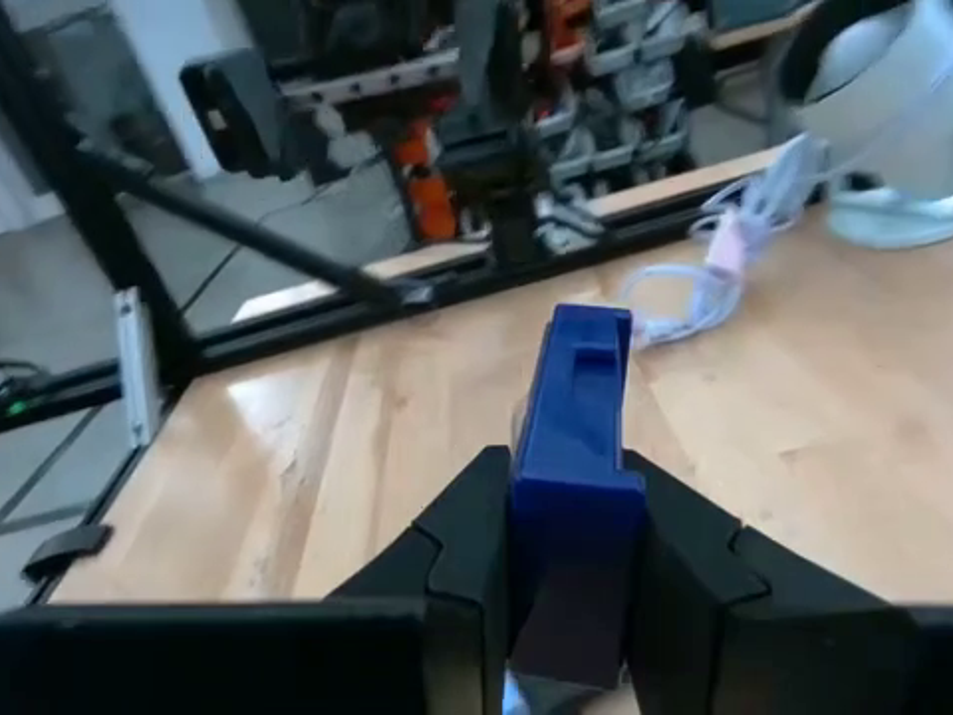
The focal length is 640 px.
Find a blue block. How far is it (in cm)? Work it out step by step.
Pixel: (576, 499)
Edges: (511, 495), (644, 495)
Span in the image = 644 - 511 = 133 px
Actual span ≈ 1.7 cm
Depth = focal length * actual span / span in the image = 640 * 1.7 / 133 = 8.2 cm
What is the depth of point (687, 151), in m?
2.06
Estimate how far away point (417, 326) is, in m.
0.59
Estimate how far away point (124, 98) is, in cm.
443.8
